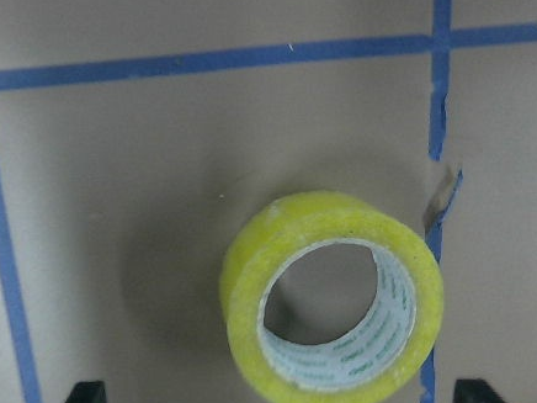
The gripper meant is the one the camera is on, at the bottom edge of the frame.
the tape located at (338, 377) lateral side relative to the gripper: right
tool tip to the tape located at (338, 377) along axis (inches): 5.6
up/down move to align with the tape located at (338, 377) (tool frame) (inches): down: 2.2
